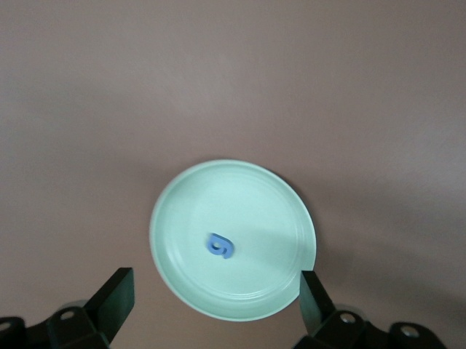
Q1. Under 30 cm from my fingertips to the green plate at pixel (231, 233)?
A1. yes

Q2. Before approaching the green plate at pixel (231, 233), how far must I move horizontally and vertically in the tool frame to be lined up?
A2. right: 0.6 cm and down: 2.4 cm

